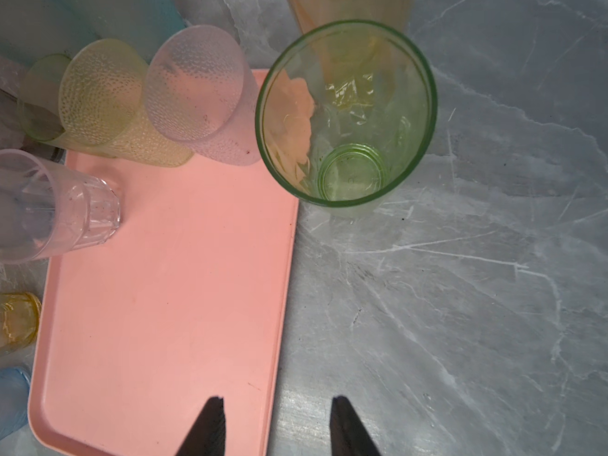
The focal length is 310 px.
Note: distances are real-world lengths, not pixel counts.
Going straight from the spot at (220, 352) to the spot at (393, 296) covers 16.7 centimeters.
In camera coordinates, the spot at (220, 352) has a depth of 28.9 centimeters.
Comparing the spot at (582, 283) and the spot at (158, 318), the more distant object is the spot at (158, 318).
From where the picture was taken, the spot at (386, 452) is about 25.8 centimeters away.
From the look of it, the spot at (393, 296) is 26.9 centimeters from the camera.
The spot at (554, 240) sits 25.2 centimeters from the camera.
